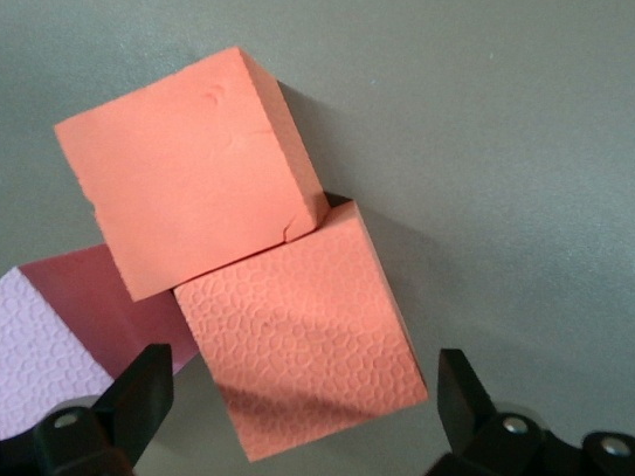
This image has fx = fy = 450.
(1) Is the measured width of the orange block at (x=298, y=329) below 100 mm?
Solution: Yes
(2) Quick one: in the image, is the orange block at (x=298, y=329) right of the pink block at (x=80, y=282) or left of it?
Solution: Right
